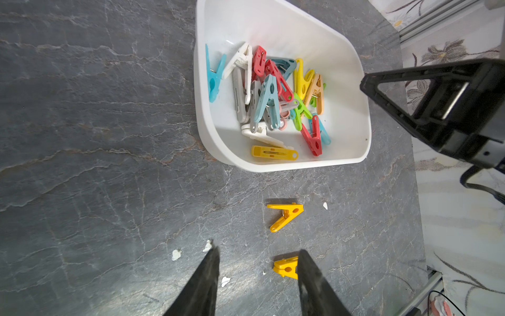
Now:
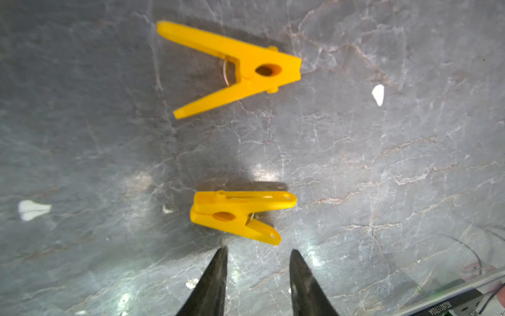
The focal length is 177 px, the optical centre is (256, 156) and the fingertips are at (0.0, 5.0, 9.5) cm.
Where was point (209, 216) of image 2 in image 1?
[283, 270]
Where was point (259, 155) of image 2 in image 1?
[292, 240]
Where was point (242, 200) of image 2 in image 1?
[292, 260]
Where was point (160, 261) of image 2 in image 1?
[261, 304]
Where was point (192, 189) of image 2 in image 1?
[272, 260]
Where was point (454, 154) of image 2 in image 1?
[361, 221]
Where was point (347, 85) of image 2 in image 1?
[314, 205]
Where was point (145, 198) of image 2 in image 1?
[257, 268]
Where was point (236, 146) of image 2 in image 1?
[285, 238]
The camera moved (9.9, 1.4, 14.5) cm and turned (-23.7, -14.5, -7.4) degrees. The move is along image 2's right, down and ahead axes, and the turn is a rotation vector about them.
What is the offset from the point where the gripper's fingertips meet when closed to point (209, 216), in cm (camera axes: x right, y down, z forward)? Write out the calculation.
Match in image 1: (283, 270)
Lens distortion: small
Corrected for the turn = (283, 270) rotated by (23.7, 14.5, 7.4) degrees = (314, 193)
Parallax in x = 314 - 209 = 105 px
Pixels from centre = 314 - 256 = 58 px
Depth = (focal length · move right - pixels from centre · move ahead) / parallax = (177 · 9.9 - 58 · 14.5) / 105 = (1752.3 - 841) / 105 = 911.3 / 105 = 8.7 cm
Right of the camera = (x - centre x) · depth / focal length = (209 - 256) · 8.7 / 177 = -2.3 cm
Down from the camera = (y - centre y) · depth / focal length = (216 - 156) · 8.7 / 177 = 2.9 cm
Offset = (right, down, depth) - fingertips = (-2.3, 2.9, 8.7) - (0.0, 5.0, 9.5) = (-2.3, -2.1, -0.8) cm
If I closed now, would that point be between the fingertips? no
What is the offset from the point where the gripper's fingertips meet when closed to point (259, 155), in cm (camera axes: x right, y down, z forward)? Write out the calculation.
Match in image 1: (292, 240)
Lens distortion: small
Corrected for the turn = (292, 240) rotated by (23.7, 14.5, 7.4) degrees = (329, 171)
Parallax in x = 329 - 259 = 70 px
Pixels from centre = 329 - 256 = 73 px
Depth = (focal length · move right - pixels from centre · move ahead) / parallax = (177 · 9.9 - 73 · 14.5) / 70 = (1752.3 - 1058.5) / 70 = 693.8 / 70 = 9.9 cm
Right of the camera = (x - centre x) · depth / focal length = (259 - 256) · 9.9 / 177 = 0.2 cm
Down from the camera = (y - centre y) · depth / focal length = (155 - 156) · 9.9 / 177 = -0.1 cm
Offset = (right, down, depth) - fingertips = (0.2, -0.1, 9.9) - (0.0, 5.0, 9.5) = (0.2, -5.1, 0.4) cm
If I closed now, would that point be between the fingertips? no
